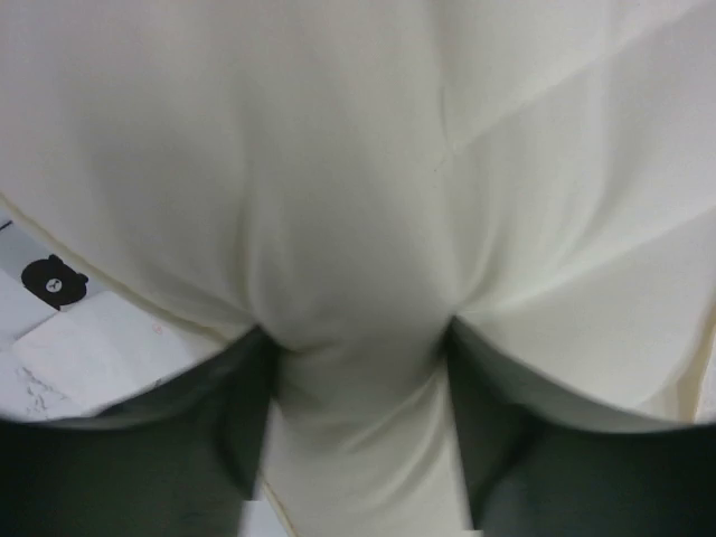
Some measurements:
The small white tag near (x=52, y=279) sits 17.4 centimeters from the camera.
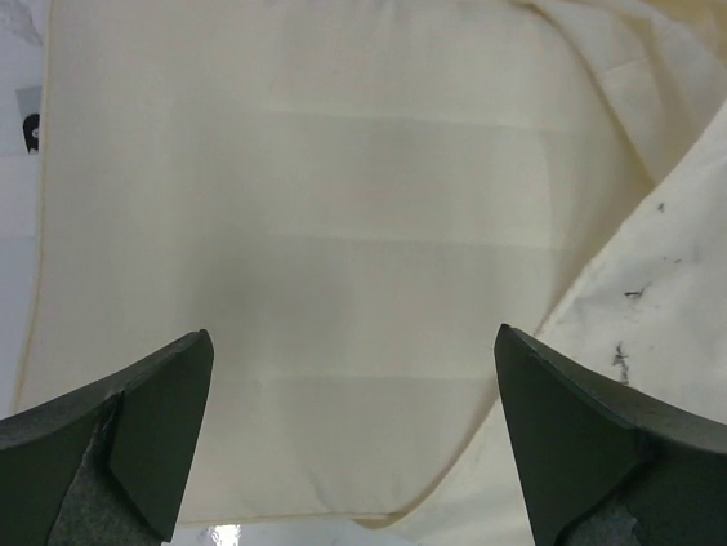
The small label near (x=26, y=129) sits 30.5 centimeters from the camera.
